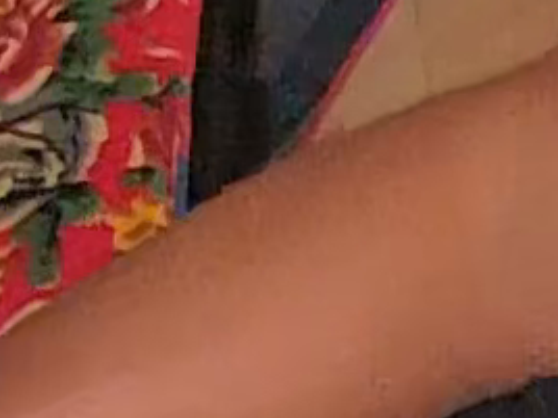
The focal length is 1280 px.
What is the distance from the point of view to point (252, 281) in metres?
0.35

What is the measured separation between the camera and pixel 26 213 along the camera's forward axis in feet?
1.73

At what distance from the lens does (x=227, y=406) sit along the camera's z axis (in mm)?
356

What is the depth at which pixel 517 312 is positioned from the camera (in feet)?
1.13

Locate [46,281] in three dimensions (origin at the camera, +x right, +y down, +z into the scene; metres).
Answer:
(-0.092, 0.029, 0.506)

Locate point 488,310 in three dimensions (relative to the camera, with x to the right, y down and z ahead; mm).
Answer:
(55, 27, 346)

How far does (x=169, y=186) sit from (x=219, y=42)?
0.671ft

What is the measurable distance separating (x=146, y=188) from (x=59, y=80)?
0.07 meters

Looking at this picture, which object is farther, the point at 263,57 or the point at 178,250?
the point at 263,57

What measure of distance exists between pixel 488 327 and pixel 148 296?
0.300ft

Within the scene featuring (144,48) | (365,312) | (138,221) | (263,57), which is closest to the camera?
(365,312)

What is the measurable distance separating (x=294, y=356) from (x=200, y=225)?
46 mm

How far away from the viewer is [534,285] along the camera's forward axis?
34.1 cm

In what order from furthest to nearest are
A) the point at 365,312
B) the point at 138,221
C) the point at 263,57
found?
the point at 263,57 → the point at 138,221 → the point at 365,312

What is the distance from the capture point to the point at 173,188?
53.5 centimetres

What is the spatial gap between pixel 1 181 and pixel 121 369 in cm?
21.2

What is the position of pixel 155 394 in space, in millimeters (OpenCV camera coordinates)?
(-34, 51, 352)

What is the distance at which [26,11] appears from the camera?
589mm

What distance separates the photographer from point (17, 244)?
0.52 m

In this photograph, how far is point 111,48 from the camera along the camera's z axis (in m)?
0.58

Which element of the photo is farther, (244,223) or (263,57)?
(263,57)

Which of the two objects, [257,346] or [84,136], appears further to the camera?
[84,136]

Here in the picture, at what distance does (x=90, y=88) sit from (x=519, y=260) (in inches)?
11.04
